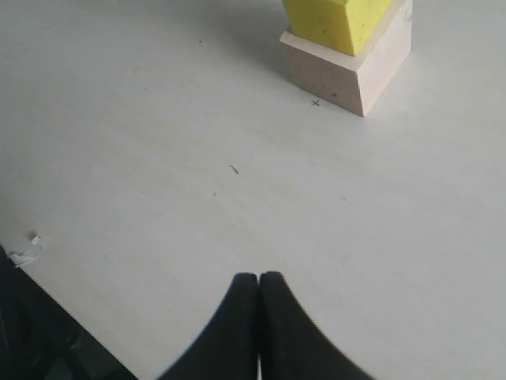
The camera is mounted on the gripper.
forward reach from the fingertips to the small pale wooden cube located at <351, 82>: 26.4 cm
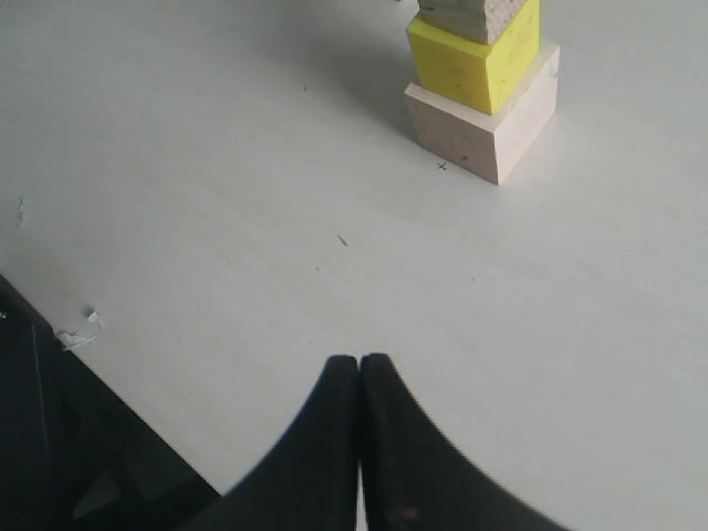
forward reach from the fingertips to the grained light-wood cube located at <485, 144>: 30.0 cm
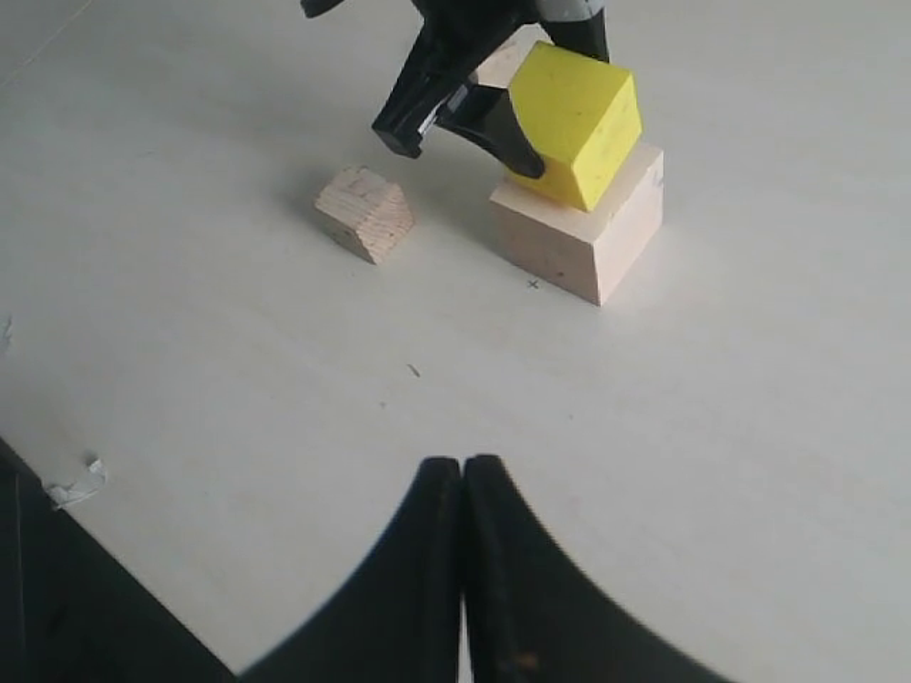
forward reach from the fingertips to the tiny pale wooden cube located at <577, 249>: 32.1 cm
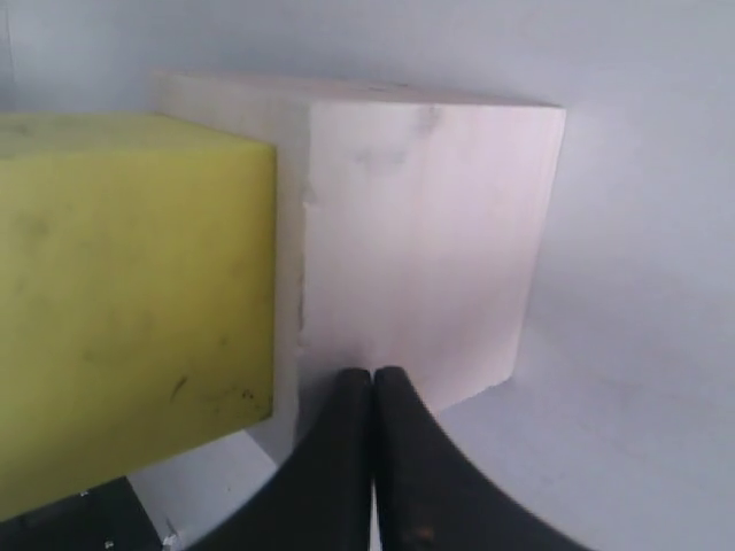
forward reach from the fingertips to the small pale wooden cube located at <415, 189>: 1.8 cm
